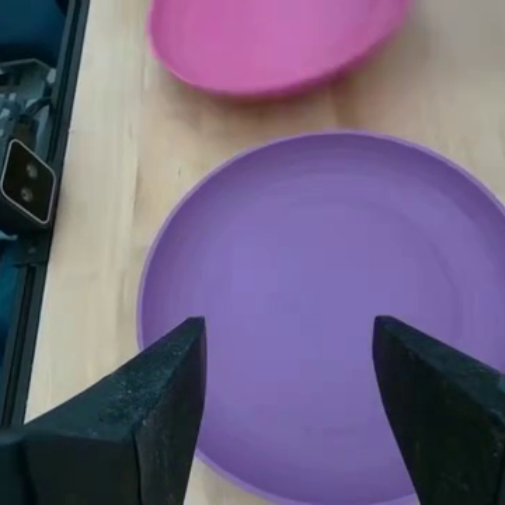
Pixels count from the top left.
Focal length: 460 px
- To spot the purple plate @ (337, 230) near the end of an edge-to-edge sweep of the photo, should the sweep begin at the right or left edge?
- left
- Suppose a sheet of paper hides the photo's right half. Would most of the purple plate @ (337, 230) be hidden?
- yes
